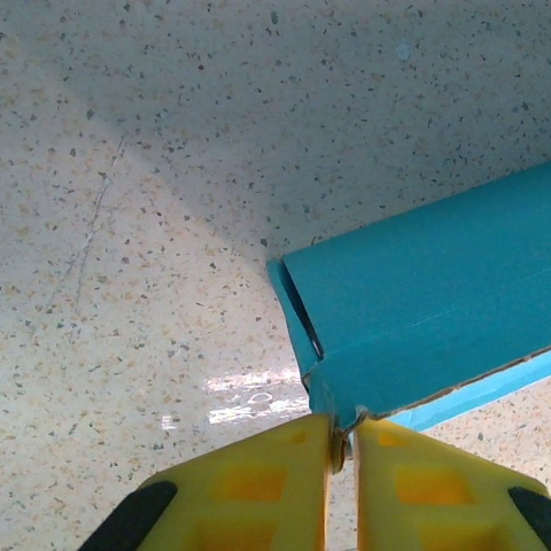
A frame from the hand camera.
Prompt: Is the closest approach of the TCP's axis to the paper box @ x=486, y=299 within 0.8 inches?
Response: Nope

Prompt: Report the distance the paper box @ x=486, y=299 lies ahead of the fingertips along the gripper's heading.
Response: 1.6 inches

